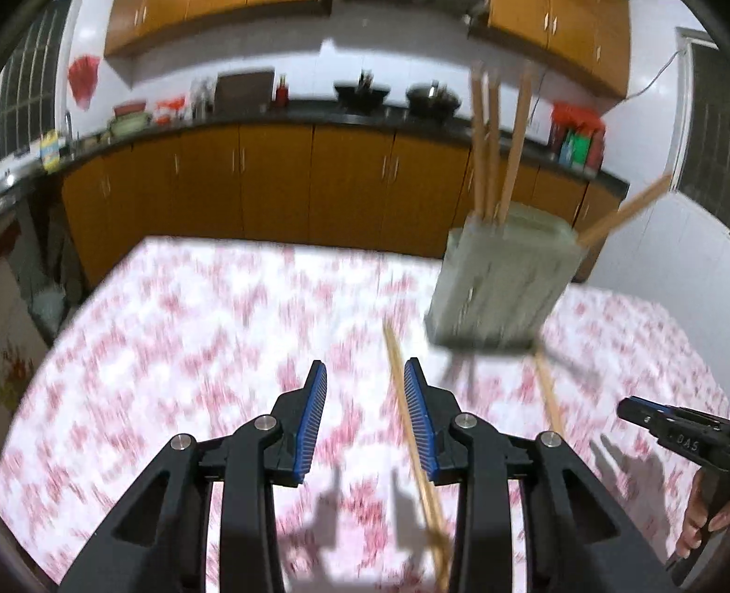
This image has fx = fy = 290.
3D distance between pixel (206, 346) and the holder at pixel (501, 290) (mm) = 288
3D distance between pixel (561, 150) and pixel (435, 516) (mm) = 2070
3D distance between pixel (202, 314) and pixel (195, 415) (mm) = 127
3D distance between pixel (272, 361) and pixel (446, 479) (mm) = 217
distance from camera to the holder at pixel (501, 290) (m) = 0.24
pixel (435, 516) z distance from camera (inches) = 6
